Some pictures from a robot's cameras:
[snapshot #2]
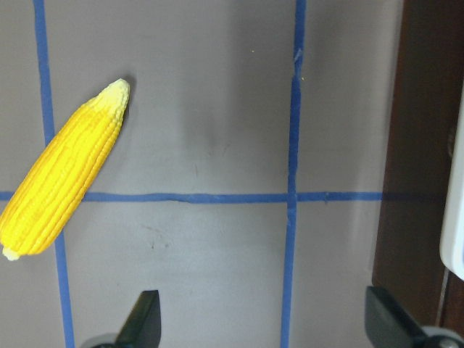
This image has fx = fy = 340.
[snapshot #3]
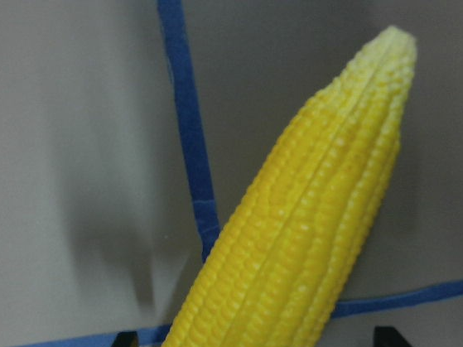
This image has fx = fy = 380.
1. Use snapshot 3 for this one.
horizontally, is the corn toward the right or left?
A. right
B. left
A
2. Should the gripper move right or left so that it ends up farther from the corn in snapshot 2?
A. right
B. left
A
